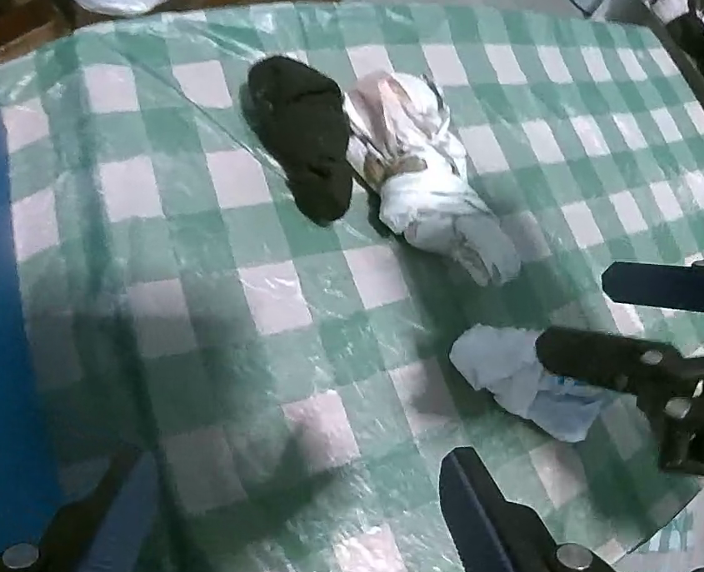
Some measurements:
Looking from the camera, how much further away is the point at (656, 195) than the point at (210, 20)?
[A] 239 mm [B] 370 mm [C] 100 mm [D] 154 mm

[C] 100 mm

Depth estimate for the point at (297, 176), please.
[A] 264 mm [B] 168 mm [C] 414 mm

[A] 264 mm

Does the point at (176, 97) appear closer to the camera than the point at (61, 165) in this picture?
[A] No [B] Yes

[A] No

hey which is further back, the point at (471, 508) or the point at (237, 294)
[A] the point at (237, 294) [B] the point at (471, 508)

[A] the point at (237, 294)

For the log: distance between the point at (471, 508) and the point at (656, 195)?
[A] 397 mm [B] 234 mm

[A] 397 mm

